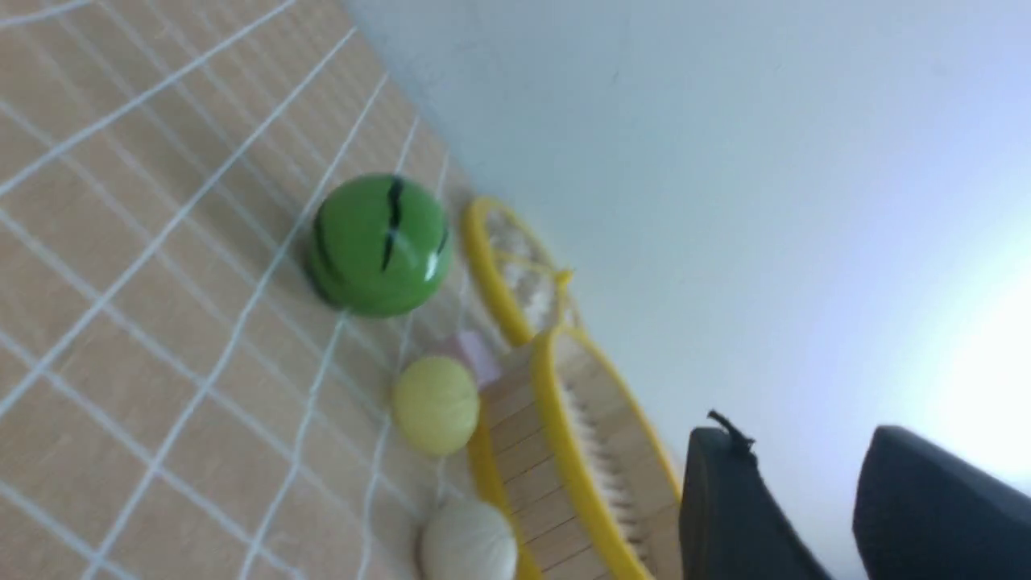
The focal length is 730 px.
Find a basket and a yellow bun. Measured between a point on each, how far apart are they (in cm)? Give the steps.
Basket: at (567, 457), depth ≈ 41.3 cm
Yellow bun: at (435, 389), depth ≈ 38.5 cm
Difference in the image plane ≈ 8.3 cm
Depth difference = 41.3 - 38.5 = 2.8 cm
Total distance = sqrt(difference in the image plane^2 + depth difference^2) = sqrt(8.3^2 + 2.8^2) = 8.8 cm
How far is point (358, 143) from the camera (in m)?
0.540
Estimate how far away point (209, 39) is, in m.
0.419
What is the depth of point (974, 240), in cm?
71.5
